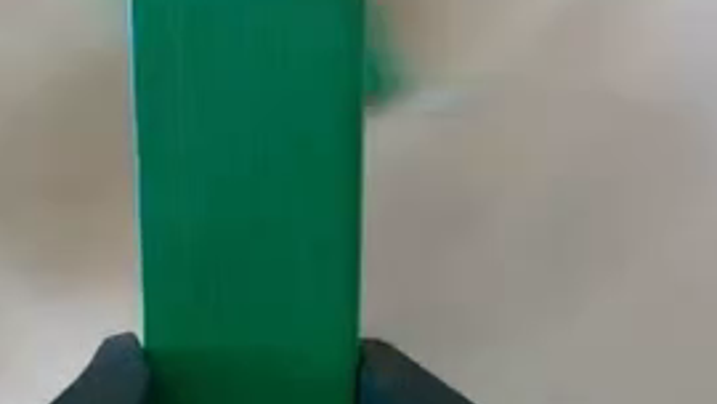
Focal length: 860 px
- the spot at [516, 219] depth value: 146 millimetres
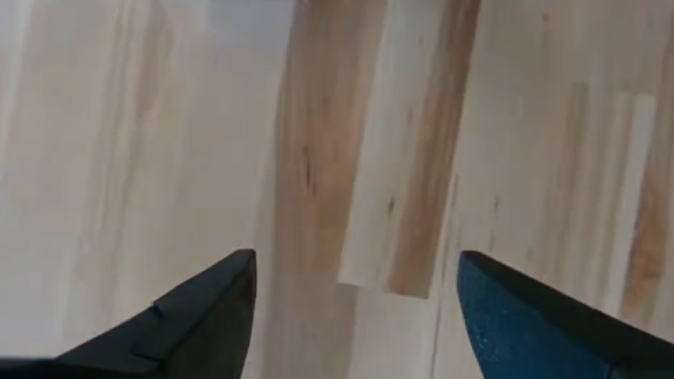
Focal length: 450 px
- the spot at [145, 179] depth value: 222 millimetres
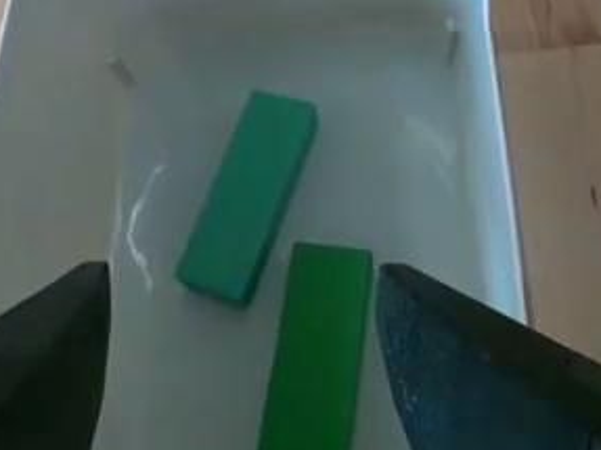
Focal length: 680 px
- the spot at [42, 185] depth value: 206 millimetres
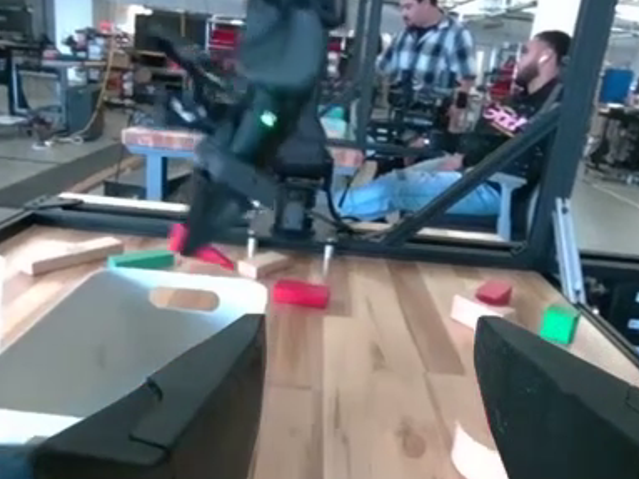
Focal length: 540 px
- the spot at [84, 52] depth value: 4389 millimetres
